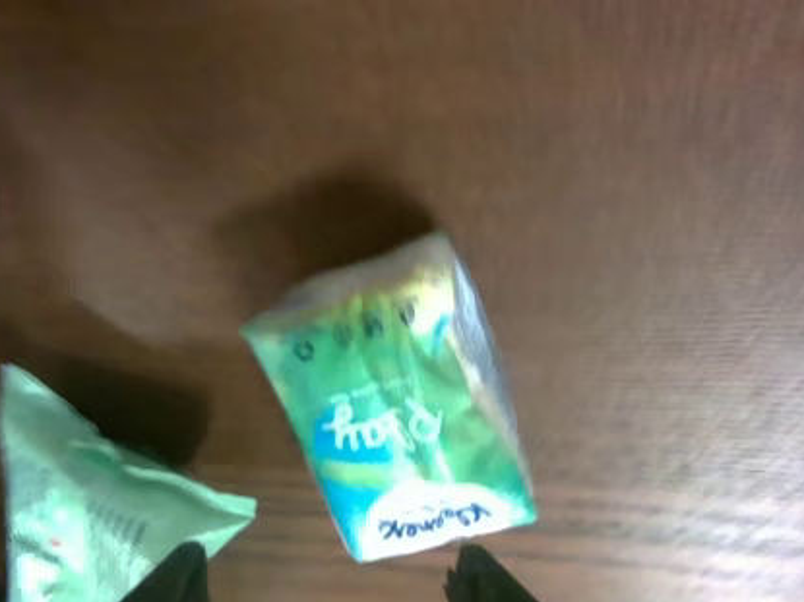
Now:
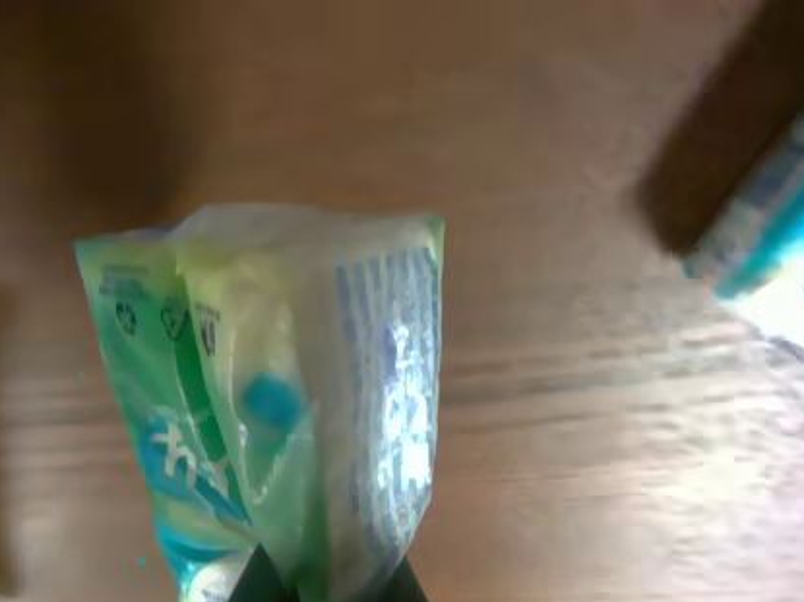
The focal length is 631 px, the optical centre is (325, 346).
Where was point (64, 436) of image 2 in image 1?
hidden
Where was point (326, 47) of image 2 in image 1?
out of view
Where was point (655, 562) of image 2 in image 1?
out of view
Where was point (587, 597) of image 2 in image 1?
out of view
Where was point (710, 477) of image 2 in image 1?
out of view
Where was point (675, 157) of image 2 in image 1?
out of view
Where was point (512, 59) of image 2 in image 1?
out of view
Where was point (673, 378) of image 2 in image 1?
out of view
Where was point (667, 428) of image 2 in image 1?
out of view
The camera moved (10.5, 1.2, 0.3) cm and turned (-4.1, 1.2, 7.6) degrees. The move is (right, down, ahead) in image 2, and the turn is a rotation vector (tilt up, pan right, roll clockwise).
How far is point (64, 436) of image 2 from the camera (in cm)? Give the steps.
Same point in image 1: hidden, so can't triangulate
Estimated depth ~ 20.4 cm
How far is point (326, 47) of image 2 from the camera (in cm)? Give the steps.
Same point in image 1: out of view, so can't triangulate
Estimated depth ~ 14.3 cm
